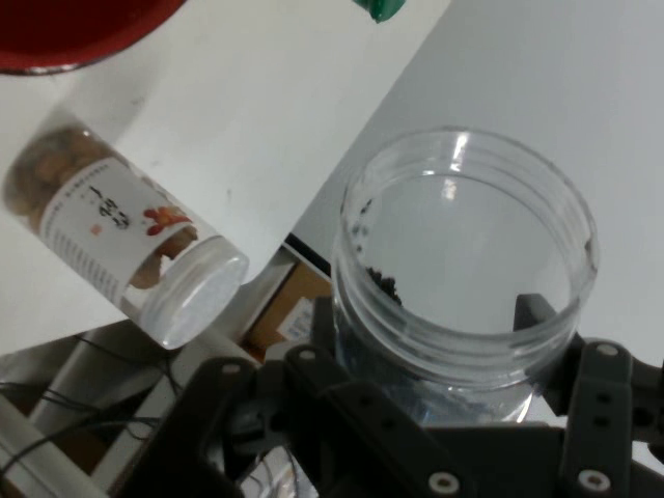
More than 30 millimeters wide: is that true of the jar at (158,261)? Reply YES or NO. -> YES
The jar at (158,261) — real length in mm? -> My estimate is 133 millimeters.
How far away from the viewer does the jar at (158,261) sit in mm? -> Approximately 310 millimeters.
